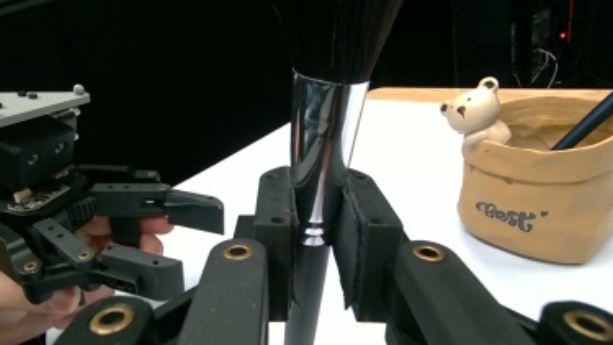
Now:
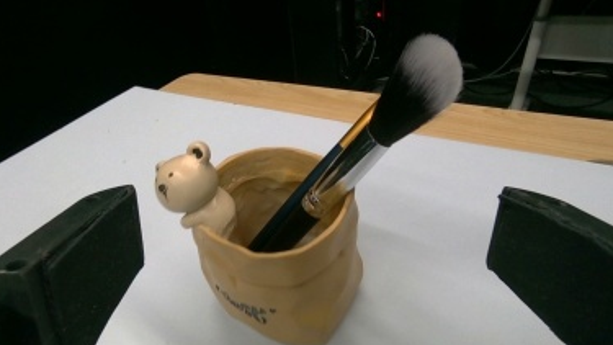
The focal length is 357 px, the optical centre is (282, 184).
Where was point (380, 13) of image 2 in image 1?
[564, 34]
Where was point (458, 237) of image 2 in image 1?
out of view
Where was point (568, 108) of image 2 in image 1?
out of view
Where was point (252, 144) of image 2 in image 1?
hidden
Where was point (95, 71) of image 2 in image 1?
[277, 100]
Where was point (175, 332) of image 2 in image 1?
hidden
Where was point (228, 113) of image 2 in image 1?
[431, 111]
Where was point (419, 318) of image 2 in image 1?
out of view
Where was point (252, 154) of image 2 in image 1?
[511, 103]
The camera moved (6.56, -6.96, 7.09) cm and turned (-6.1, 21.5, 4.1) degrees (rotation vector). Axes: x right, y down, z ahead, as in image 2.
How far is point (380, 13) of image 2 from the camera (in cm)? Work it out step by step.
Match in image 1: (564, 34)
Lens distortion: small
With the camera's turn undone = (564, 34) rotated by (6.1, -21.5, -4.1) degrees = (387, 6)
Shift in x = 387 − 380 = 7 px, too small to triangulate
Depth by eye ≈ 173.0 cm
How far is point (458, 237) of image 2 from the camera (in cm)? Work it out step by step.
Match in image 1: out of view, so can't triangulate
Depth by eye ≈ 21.3 cm
